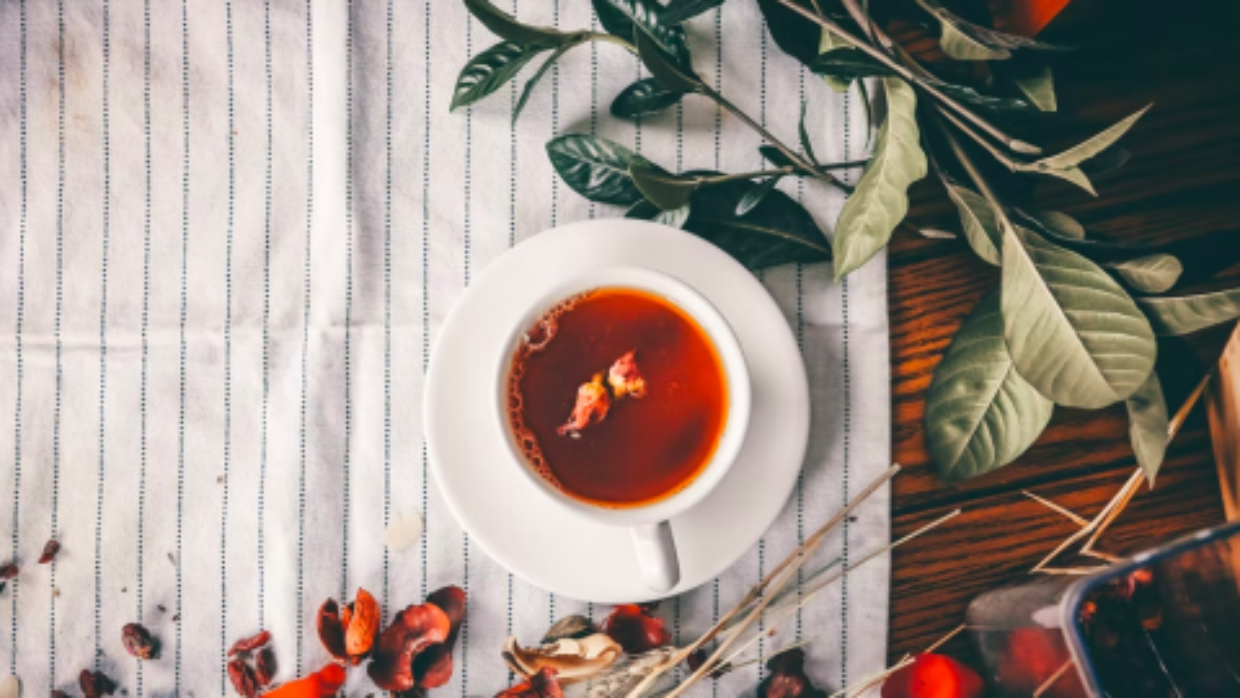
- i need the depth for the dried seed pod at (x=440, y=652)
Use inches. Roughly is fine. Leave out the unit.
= 17
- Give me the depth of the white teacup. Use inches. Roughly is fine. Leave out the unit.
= 15
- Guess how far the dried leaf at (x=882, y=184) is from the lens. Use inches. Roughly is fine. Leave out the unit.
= 15
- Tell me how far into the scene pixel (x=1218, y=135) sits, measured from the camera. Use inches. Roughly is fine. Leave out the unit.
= 18
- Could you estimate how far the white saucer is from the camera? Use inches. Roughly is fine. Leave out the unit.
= 16
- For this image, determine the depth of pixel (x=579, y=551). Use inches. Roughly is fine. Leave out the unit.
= 16
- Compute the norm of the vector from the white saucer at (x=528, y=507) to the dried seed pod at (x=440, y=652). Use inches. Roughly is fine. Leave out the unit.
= 3
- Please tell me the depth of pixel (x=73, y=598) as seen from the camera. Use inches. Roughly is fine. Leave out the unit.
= 17
